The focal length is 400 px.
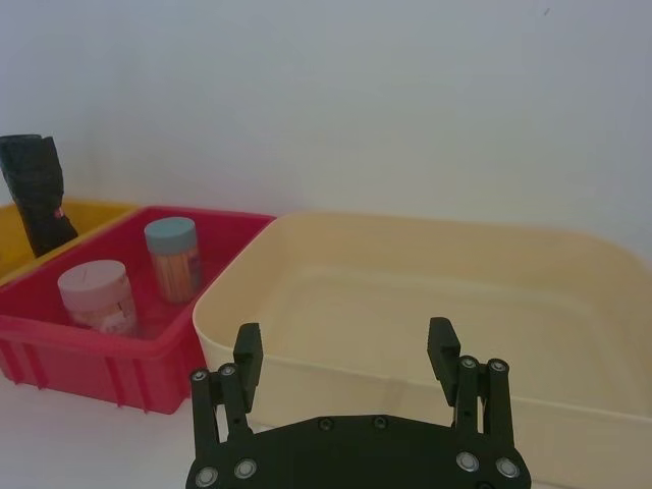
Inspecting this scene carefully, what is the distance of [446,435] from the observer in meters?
0.109

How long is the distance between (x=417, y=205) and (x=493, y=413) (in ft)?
1.078

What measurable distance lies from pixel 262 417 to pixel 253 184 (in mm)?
284

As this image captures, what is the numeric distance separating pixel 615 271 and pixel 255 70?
38.4 cm

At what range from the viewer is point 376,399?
0.213 meters

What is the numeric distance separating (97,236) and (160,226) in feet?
0.250

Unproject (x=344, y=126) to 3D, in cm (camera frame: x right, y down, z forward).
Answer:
(2.1, -12.0, 40.9)

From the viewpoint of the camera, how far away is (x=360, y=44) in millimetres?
365

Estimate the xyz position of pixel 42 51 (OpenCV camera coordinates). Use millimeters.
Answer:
(-328, -225, 462)

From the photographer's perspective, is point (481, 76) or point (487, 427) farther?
point (481, 76)

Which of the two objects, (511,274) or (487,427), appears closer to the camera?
(487,427)

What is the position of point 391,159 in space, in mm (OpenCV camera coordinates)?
(70, -89, 418)

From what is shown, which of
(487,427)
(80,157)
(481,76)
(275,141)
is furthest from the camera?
(80,157)

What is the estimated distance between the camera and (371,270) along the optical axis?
1.537ft

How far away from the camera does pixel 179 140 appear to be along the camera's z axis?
0.466 m

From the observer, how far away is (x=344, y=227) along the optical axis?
1.498ft

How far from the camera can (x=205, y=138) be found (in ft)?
1.490

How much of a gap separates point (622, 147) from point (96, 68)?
551 millimetres

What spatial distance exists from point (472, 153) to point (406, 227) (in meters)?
0.098

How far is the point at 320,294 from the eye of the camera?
0.447 metres

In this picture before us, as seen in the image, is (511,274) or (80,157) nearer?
(511,274)

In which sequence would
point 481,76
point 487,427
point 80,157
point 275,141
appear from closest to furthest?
point 487,427, point 481,76, point 275,141, point 80,157

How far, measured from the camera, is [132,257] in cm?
47.4
